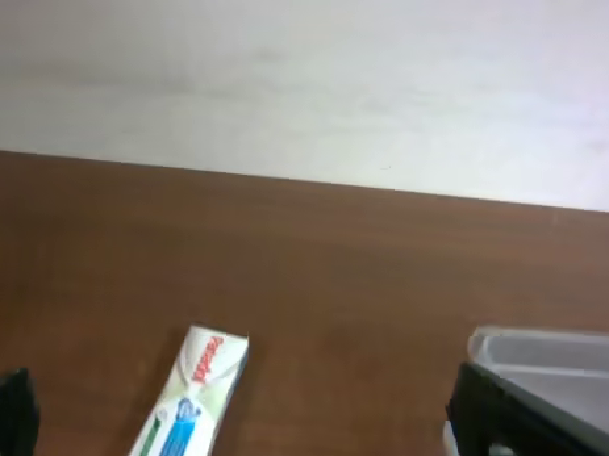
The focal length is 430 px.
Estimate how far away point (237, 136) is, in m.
0.605
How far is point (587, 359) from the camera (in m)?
0.282
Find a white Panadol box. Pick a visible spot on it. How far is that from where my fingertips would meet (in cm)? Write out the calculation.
Where the fingertips would meet: pixel (244, 388), depth ≈ 9.5 cm
White Panadol box: pixel (172, 447), depth ≈ 27.0 cm
Forward = object depth - fingertip depth = 27.0 - 9.5 = 17.5 cm
Right of the fingertips ≈ -4.7 cm
Down from the fingertips ≈ 10.0 cm
Total distance = √(forward² + right² + down²) = √(17.5² + (-4.7)² + 10.0²) = 20.7 cm
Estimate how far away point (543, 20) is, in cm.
48.5
